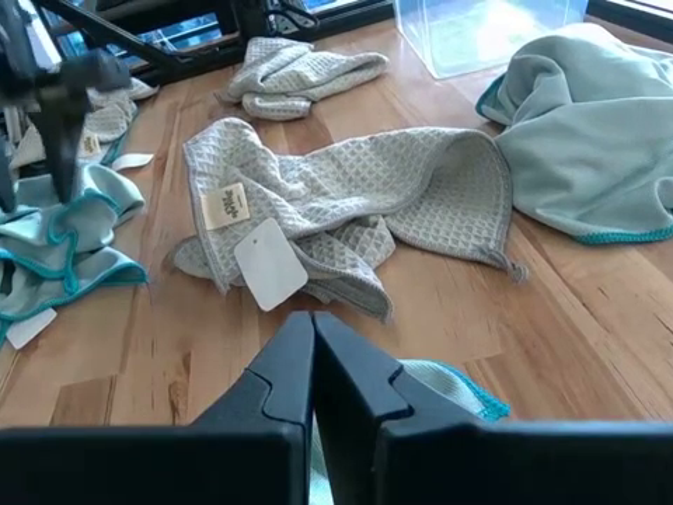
the teal hem at (610, 237) sideways correction: 18.3 cm right
sideways alignment to the teal towel at (34, 257): 19.8 cm left
end effector approach distance the teal towel at (34, 257): 23.4 cm
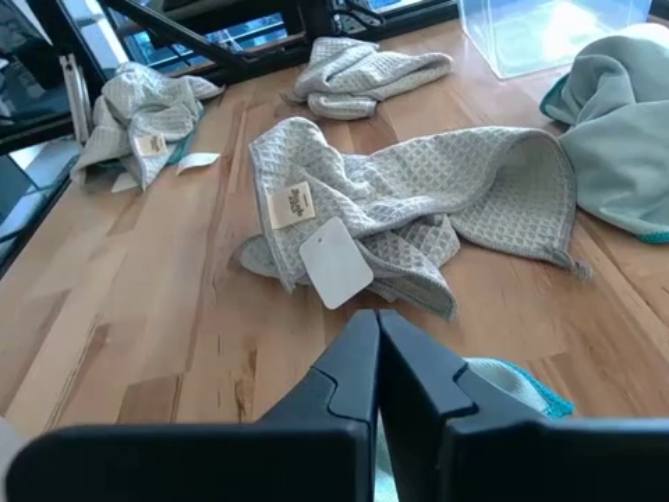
the teal towel at (665, 102) sideways correction: 18.5 cm right
sideways alignment to the teal hem at (665, 237): 17.9 cm right
end effector approach distance the teal hem at (665, 237): 15.1 cm
